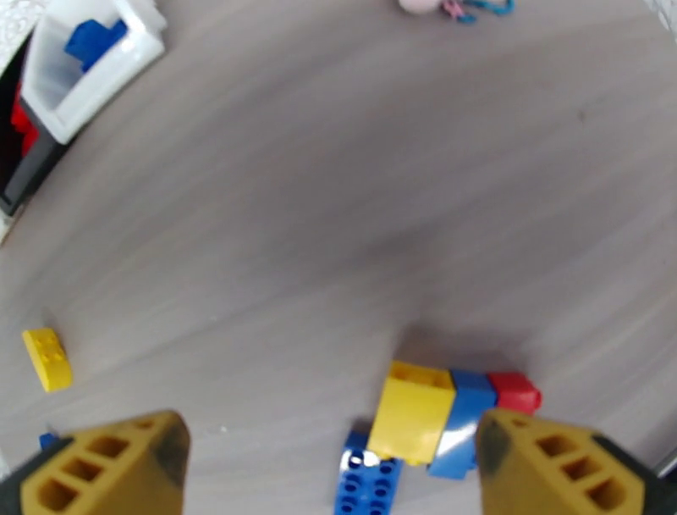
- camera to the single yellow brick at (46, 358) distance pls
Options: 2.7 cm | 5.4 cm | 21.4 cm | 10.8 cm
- 21.4 cm
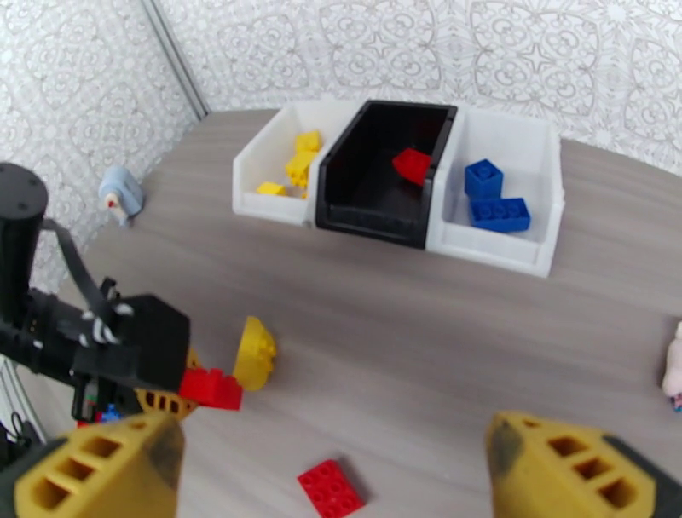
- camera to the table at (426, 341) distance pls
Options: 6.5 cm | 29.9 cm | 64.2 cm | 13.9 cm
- 29.9 cm
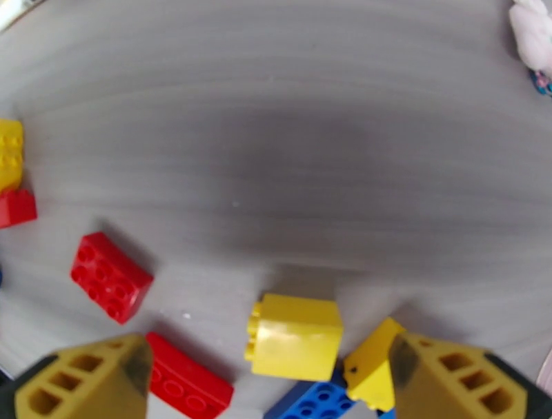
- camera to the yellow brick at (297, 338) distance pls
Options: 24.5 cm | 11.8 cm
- 11.8 cm
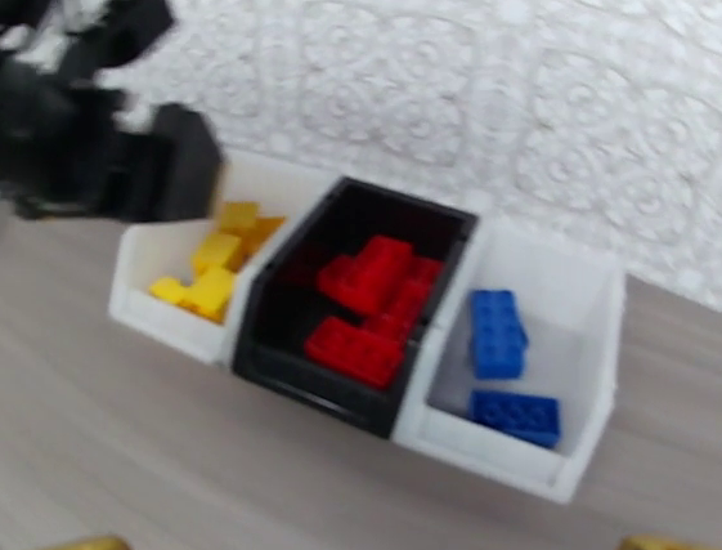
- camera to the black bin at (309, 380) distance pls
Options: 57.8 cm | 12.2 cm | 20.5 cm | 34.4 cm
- 34.4 cm
